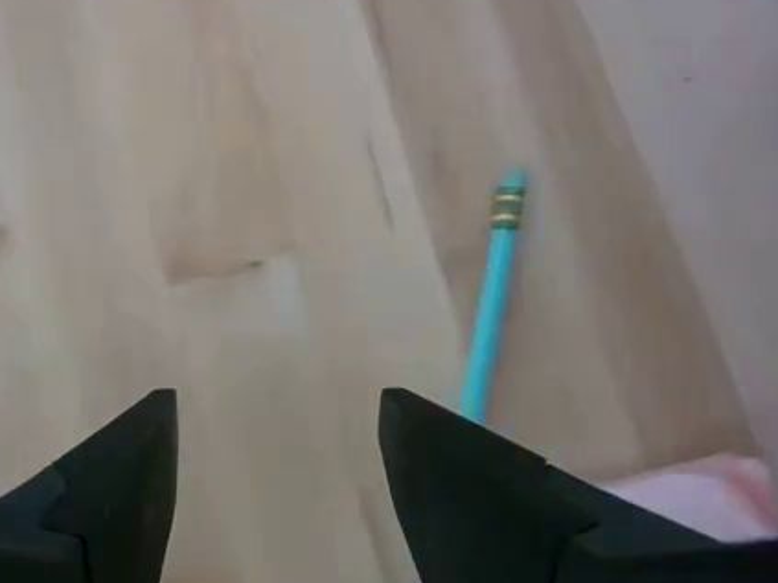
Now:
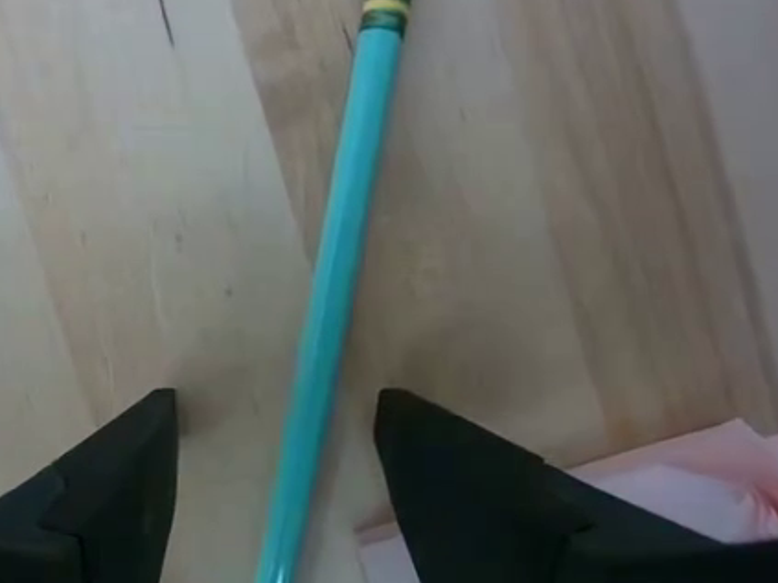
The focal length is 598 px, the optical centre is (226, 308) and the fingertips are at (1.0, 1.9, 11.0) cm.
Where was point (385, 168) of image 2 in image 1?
[509, 313]
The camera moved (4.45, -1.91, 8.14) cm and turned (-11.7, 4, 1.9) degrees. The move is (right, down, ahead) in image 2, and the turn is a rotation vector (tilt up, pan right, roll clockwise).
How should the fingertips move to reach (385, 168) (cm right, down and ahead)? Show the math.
Same point in image 1: (509, 313)
Lens distortion: small
Corrected for the turn = (509, 313) rotated by (11.7, -4, -1.9) degrees = (463, 182)
Disparity in x = 463 - 385 = 78 px
Pixels from centre = 463 - 226 = 237 px
Depth = (focal length * move right - pixels from centre * move ahead) / disparity = (598 * 4.45 - 237 * 8.14) / 78 = (2661.1 - 1929.18) / 78 = 731.92 / 78 = 9.4 cm
Right of the camera = (x - centre x) * depth / focal length = (385 - 226) * 9.4 / 598 = 2.5 cm
Down from the camera = (y - centre y) * depth / focal length = (168 - 308) * 9.4 / 598 = -2.2 cm
From the fingertips = (right, down, depth) - fingertips = (2.5, -2.2, 9.4) - (1.0, 1.9, 11.0) = (1.5, -4.1, -1.6) cm
Between the fingers? no
